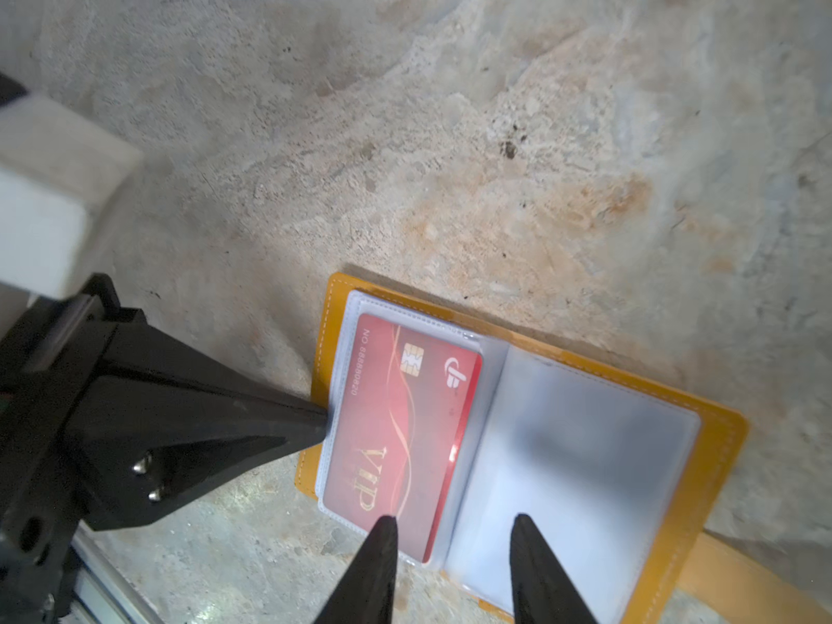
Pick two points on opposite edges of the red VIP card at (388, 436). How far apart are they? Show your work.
True size ≈ 5.4 cm
Edges: (337, 423), (457, 454)
Size in the image = √((457 − 337)² + (454 − 423)²) = 124 px
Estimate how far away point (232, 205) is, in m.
0.179
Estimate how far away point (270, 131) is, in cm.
16.7
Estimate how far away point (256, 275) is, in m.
0.177
